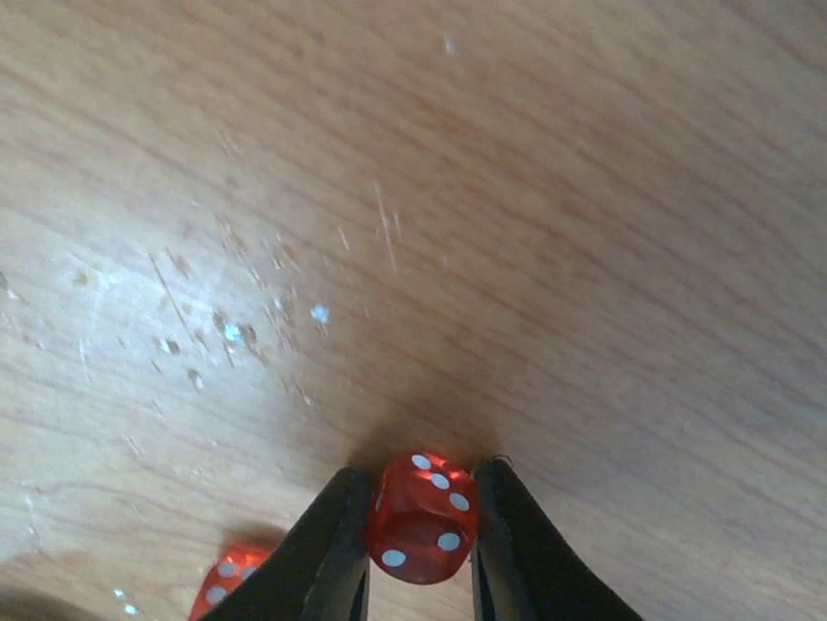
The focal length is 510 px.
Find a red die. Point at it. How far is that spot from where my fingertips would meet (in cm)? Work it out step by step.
Where the fingertips would meet: pixel (419, 489), depth ≈ 9.5 cm
Red die: pixel (423, 518), depth ≈ 8.3 cm
Ahead = object depth - fingertip depth = 8.3 - 9.5 = -1.2 cm
Right of the fingertips ≈ 0.0 cm
Down from the fingertips ≈ 0.0 cm
Straight-line distance = √(ahead² + right² + down²) = √((-1.2)² + 0.0² + 0.0²) = 1.2 cm
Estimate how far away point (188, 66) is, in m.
0.071
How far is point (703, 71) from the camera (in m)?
0.070
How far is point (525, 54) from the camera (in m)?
0.070
